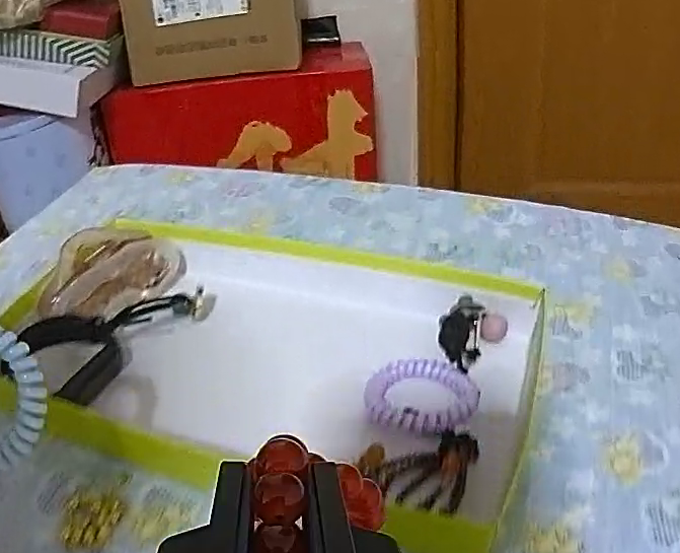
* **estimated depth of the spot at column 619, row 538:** 23 centimetres
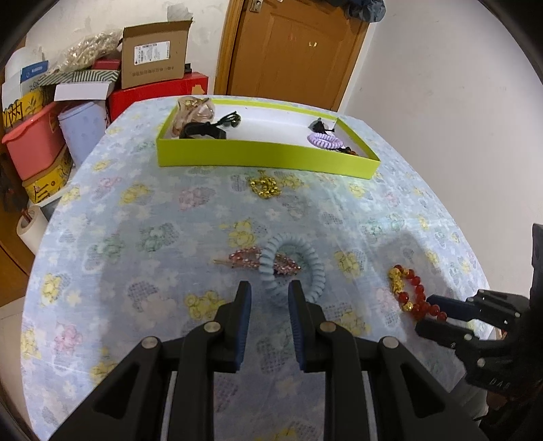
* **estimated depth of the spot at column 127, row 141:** 22 centimetres
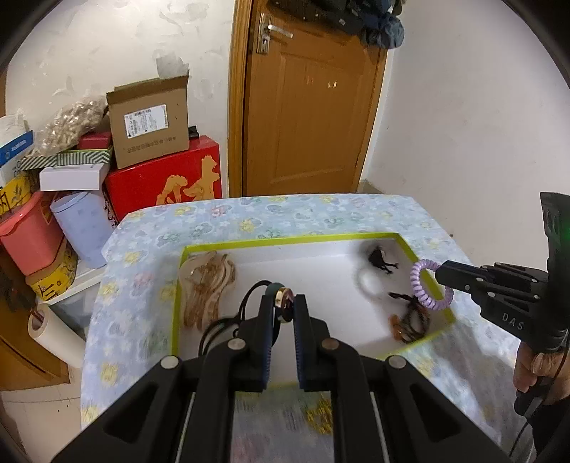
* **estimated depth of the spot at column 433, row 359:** 17 centimetres
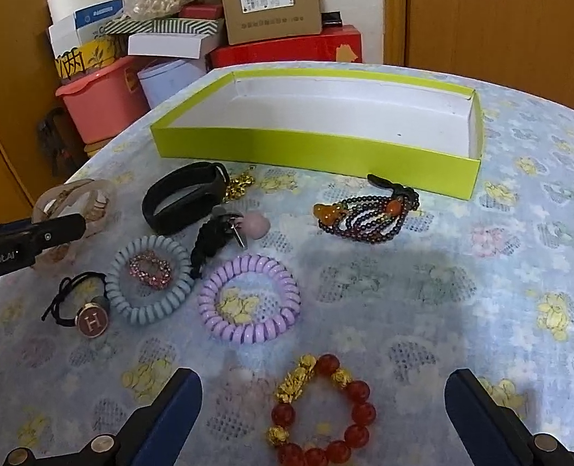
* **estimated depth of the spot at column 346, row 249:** 19 centimetres
